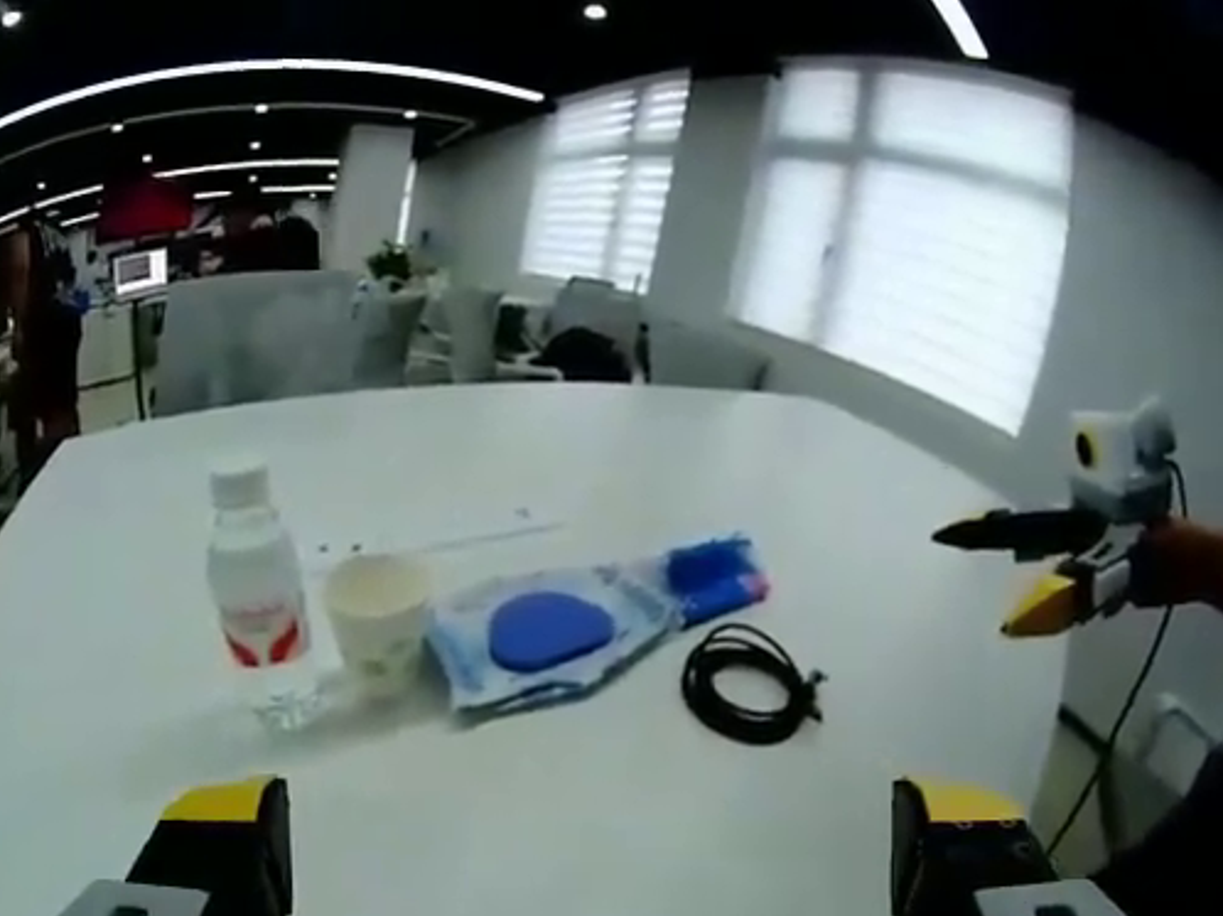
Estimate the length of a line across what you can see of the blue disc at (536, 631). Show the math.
Real size ~ 10.1 cm
Edge pixels: (489, 631), (612, 631)
Apparent size = 612 - 489 = 123 px
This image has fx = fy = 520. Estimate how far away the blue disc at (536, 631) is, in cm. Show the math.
Distance = focal length * real size / apparent size = 520 * 10.1 / 123 = 42.7 cm
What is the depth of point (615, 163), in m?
3.405
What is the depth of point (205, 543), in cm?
43.1
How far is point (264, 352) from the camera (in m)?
0.898
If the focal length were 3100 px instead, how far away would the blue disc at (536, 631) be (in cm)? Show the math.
Distance = focal length * real size / apparent size = 3100 * 10.1 / 123 = 254.6 cm
